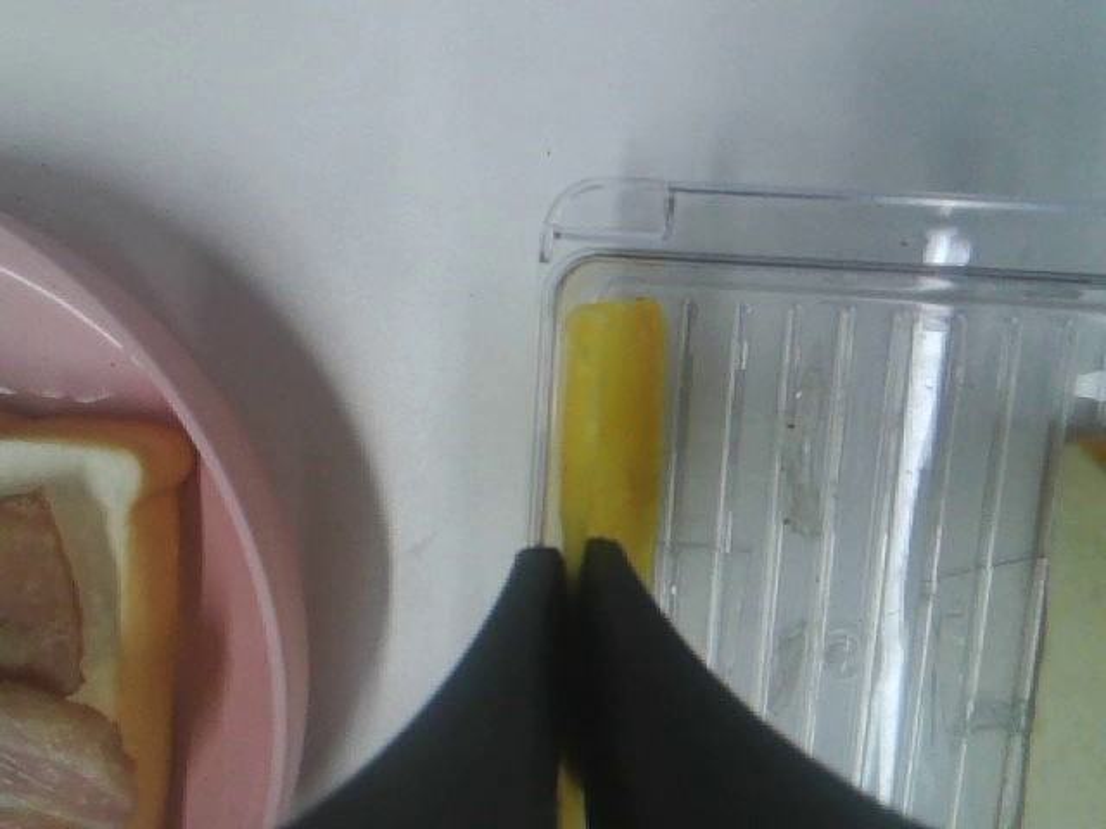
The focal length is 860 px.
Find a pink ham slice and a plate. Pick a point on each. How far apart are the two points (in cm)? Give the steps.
Pink ham slice: pixel (40, 612), depth ≈ 17.4 cm
Plate: pixel (82, 349), depth ≈ 19.5 cm
Offset in the image plane ≈ 5.3 cm
Depth offset = 19.5 - 17.4 = 2.1 cm
Distance = sqrt(offset in the image plane^2 + depth offset^2) = sqrt(5.3^2 + 2.1^2) = 5.7 cm
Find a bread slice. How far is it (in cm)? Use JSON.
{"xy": [109, 475], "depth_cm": 18.1}
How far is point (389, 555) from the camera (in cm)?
20.4
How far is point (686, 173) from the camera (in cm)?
18.6
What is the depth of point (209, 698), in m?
0.205
